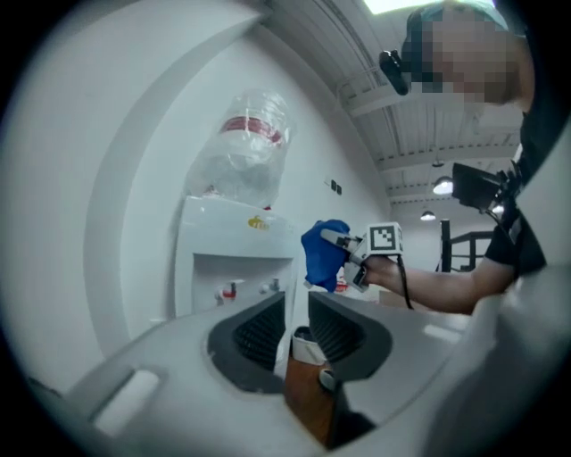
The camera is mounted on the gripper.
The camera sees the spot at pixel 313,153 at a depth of 97.9 centimeters.
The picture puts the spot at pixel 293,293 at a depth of 35.5 centimeters.
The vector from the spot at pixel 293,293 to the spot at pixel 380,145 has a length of 308.3 centimeters.
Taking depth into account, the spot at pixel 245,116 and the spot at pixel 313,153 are 78.2 centimeters apart.
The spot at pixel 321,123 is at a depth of 109.3 centimeters.
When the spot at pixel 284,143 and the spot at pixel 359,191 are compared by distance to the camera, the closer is the spot at pixel 284,143.
